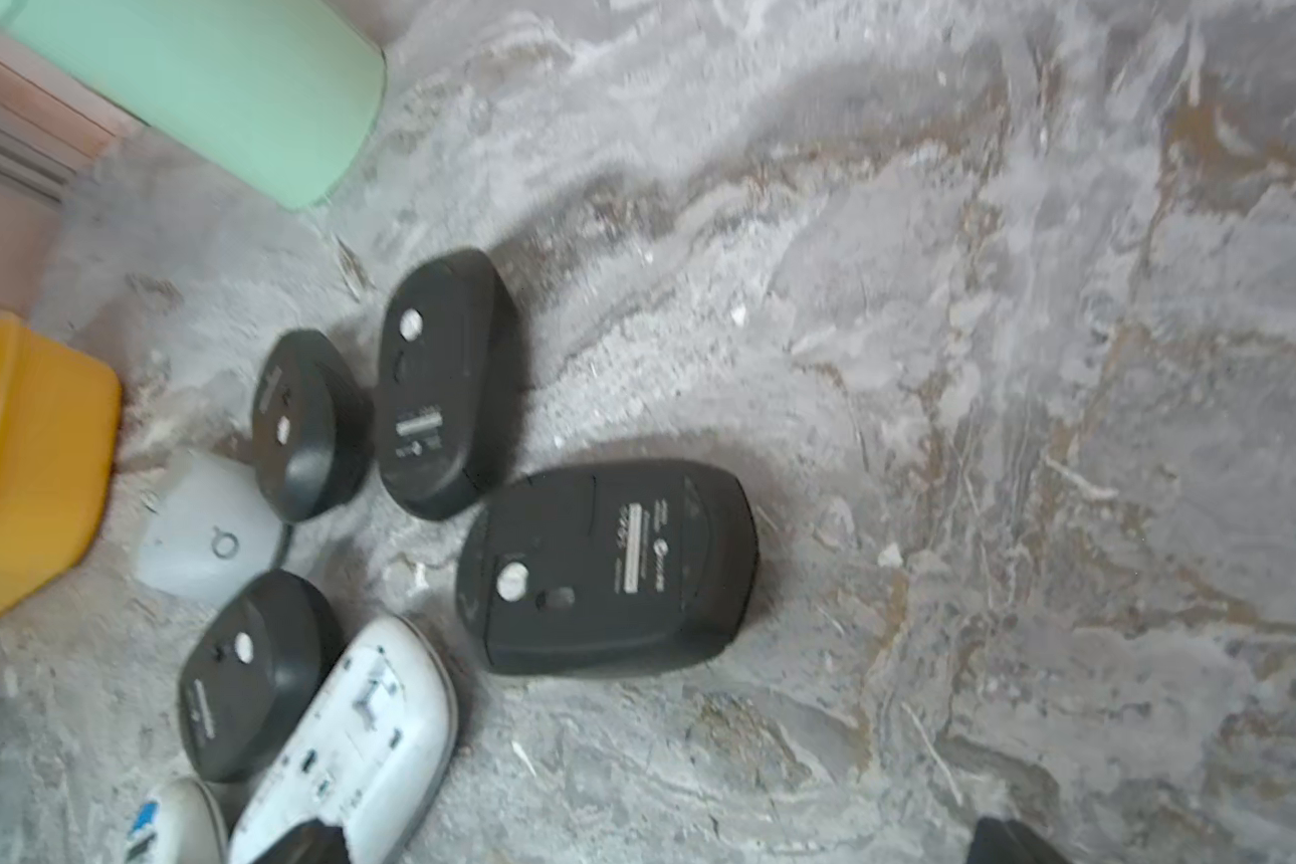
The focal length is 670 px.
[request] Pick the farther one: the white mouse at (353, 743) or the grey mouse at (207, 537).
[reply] the grey mouse
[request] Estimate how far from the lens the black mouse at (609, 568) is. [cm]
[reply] 18.6 centimetres
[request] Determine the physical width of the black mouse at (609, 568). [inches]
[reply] 2.2 inches
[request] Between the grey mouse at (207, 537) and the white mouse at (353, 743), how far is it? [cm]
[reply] 13.7 centimetres
